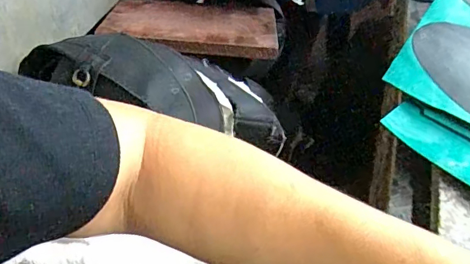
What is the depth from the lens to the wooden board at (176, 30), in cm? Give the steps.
Edge pixels: (95, 29), (279, 43)
Actual size parallel to the image plane ≈ 30.5 cm
Size in the image = √((279 − 95)² + (43 − 29)²) = 185 px
Focal length ≈ 450 px
Depth = focal length × actual size / size in the image = 450 × 30.5 / 185 = 74.2 cm
